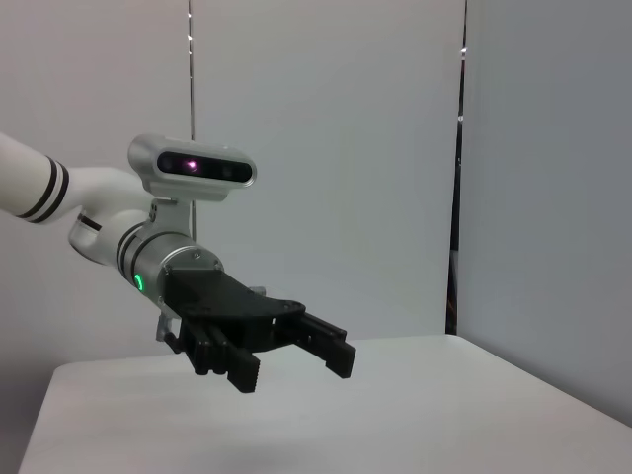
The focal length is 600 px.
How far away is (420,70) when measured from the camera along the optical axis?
884 millimetres

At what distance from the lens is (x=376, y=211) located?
0.899 m

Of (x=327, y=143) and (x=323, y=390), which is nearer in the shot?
(x=323, y=390)

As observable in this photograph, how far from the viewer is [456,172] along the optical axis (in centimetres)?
93.4

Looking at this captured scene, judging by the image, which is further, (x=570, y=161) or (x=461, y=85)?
(x=461, y=85)

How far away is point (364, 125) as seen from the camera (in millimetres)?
871

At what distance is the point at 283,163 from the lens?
33.13 inches

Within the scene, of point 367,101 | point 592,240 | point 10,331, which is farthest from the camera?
point 367,101

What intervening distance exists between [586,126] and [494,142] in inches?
6.90

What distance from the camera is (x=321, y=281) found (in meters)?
0.890

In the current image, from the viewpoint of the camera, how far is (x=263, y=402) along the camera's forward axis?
678 millimetres

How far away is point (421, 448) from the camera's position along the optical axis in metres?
0.578

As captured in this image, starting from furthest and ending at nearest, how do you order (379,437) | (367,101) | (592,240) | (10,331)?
(367,101)
(10,331)
(592,240)
(379,437)

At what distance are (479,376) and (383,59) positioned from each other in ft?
1.508

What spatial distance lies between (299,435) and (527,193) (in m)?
0.437

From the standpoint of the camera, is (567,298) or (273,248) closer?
(567,298)

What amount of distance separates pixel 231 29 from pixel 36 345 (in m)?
0.482

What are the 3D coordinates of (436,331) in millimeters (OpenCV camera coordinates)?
(185, 150, 968)

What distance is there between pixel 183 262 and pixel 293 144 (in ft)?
1.345

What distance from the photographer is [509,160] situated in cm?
82.8

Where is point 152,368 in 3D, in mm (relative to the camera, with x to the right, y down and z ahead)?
(-220, 169, 779)

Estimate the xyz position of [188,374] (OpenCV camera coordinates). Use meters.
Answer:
(-0.170, 0.172, 0.758)

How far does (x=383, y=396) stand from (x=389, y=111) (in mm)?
412
